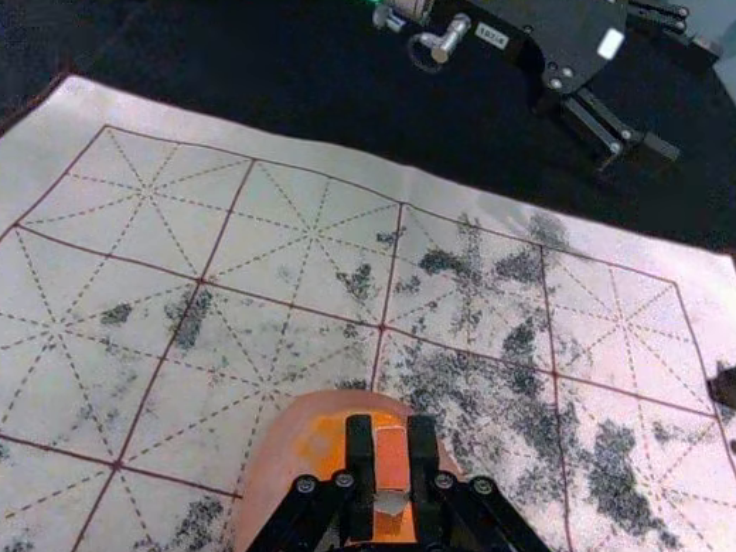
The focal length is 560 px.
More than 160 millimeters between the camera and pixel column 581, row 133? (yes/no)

yes

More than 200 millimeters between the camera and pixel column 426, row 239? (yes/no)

yes

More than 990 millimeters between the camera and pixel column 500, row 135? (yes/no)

no

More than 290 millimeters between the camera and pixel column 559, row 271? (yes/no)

yes

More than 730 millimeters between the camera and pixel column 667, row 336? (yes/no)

no

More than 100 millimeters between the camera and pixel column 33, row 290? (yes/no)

yes

